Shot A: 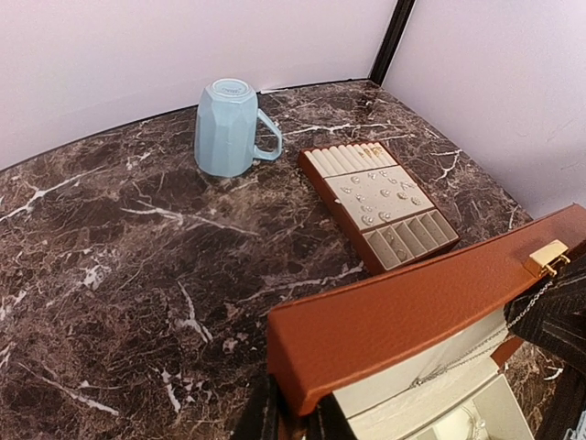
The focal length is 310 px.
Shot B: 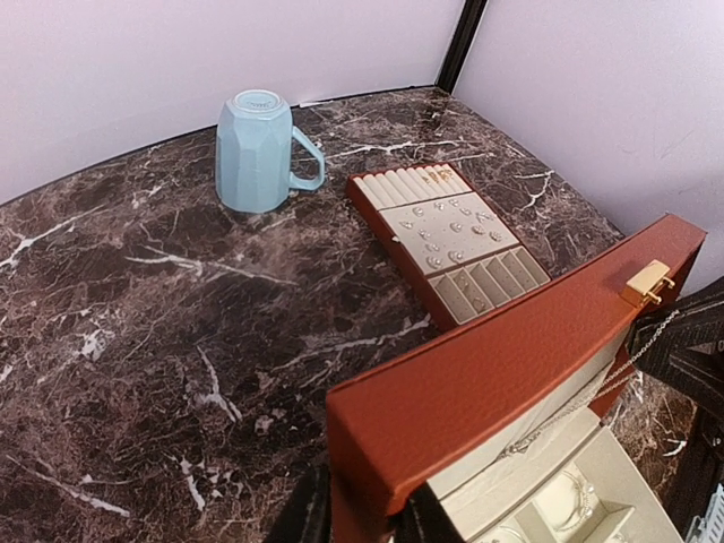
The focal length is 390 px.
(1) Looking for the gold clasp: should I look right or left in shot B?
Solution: right
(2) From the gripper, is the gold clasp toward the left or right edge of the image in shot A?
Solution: right
